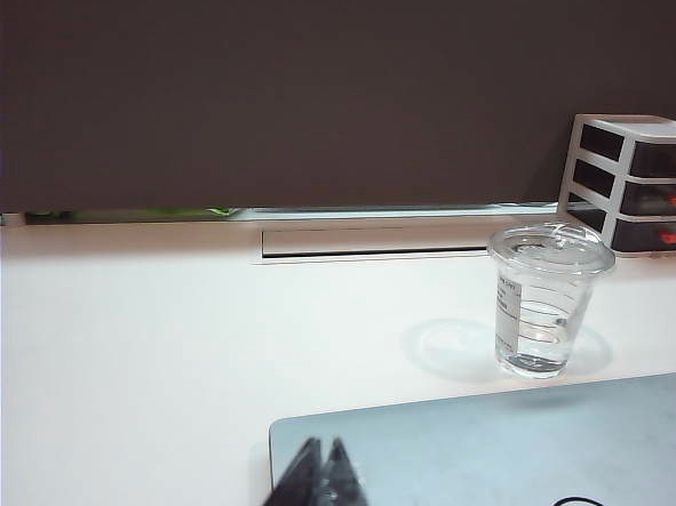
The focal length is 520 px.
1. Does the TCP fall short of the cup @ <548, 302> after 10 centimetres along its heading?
Yes
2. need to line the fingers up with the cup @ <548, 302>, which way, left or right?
Right
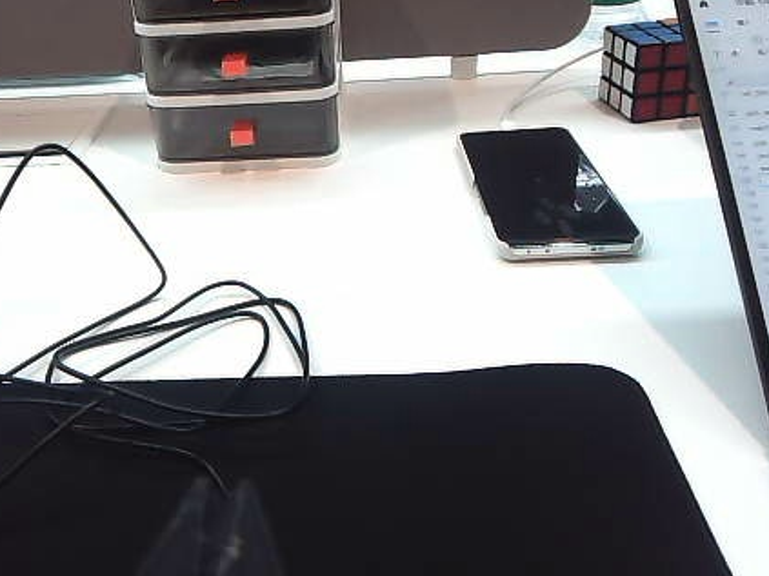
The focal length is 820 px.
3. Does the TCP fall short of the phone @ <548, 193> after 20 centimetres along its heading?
Yes
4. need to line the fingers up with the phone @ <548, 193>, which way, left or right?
Right
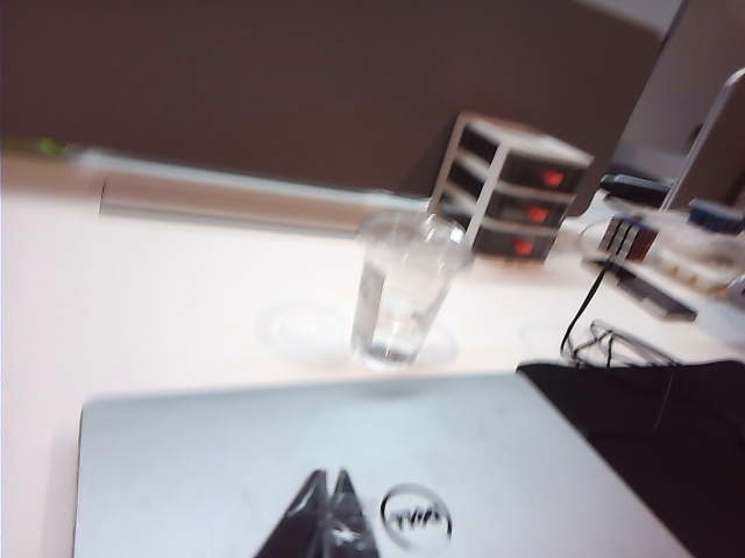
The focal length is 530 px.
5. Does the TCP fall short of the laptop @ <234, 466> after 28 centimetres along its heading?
No
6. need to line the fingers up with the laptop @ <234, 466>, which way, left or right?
Left
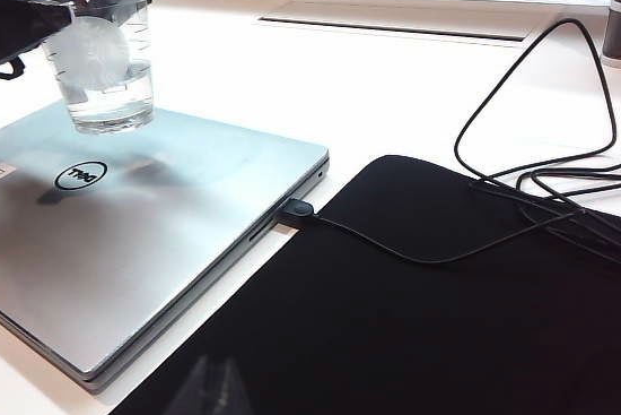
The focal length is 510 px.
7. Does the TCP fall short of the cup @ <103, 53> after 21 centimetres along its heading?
Yes
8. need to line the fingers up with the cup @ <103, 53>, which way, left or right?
Left
